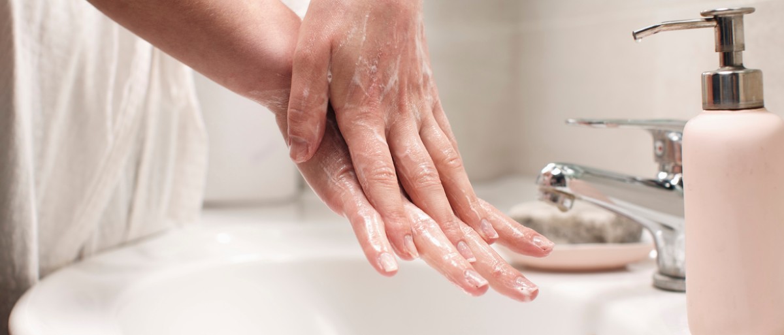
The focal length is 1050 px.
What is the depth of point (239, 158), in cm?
110.0
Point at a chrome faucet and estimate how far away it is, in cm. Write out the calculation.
Position in the image: (634, 194)
Opposite edges: (568, 123), (683, 239)
Span in pixels = sqrt((683 - 568)^2 + (239 - 123)^2) = 163 px
True span ≈ 11.8 cm
Distance from the camera = focal length * true span / span in pixels = 1050 * 11.8 / 163 = 76.0 cm
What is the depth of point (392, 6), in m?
0.721
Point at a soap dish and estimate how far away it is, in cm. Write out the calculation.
Position in the image: (583, 256)
Opposite edges: (506, 259), (651, 253)
Span in pixels = sqrt((651 - 506)^2 + (259 - 253)^2) = 145 px
True span ≈ 11.1 cm
Distance from the camera = focal length * true span / span in pixels = 1050 * 11.1 / 145 = 80.4 cm
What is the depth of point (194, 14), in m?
0.696
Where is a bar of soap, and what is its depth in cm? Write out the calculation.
Position in the image: (577, 223)
Opposite edges: (509, 213), (641, 232)
Span in pixels = sqrt((641 - 509)^2 + (232 - 213)^2) = 133 px
True span ≈ 10.7 cm
Distance from the camera = focal length * true span / span in pixels = 1050 * 10.7 / 133 = 84.5 cm
